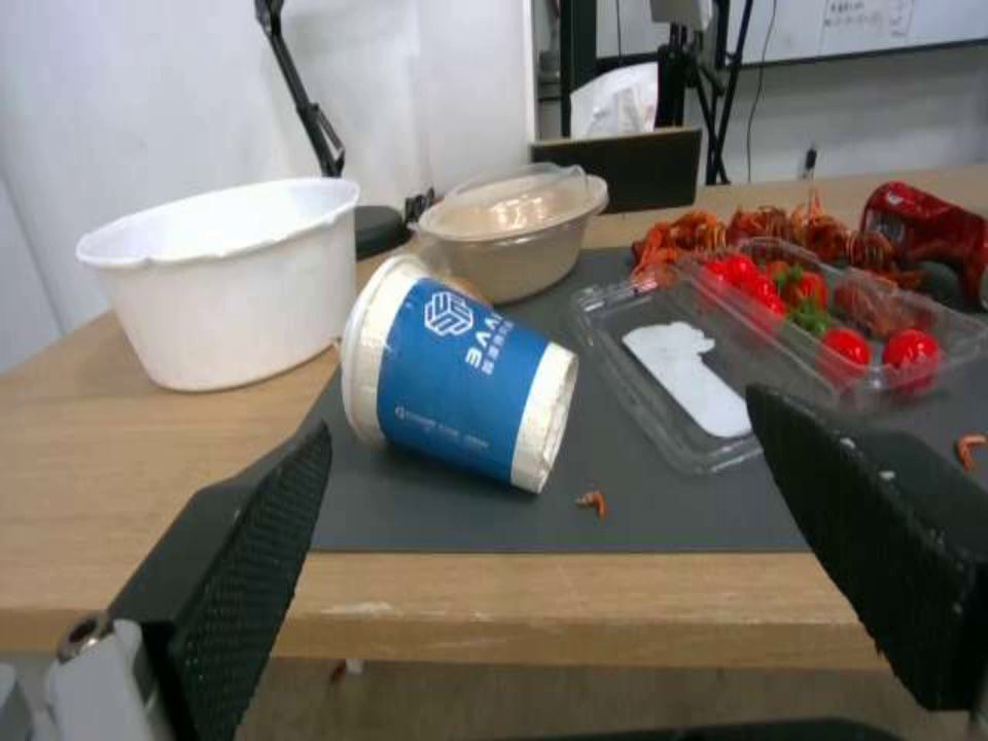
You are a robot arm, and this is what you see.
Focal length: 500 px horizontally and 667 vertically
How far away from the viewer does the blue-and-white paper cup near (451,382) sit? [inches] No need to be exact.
11 inches

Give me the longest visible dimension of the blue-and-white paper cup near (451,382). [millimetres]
131 millimetres

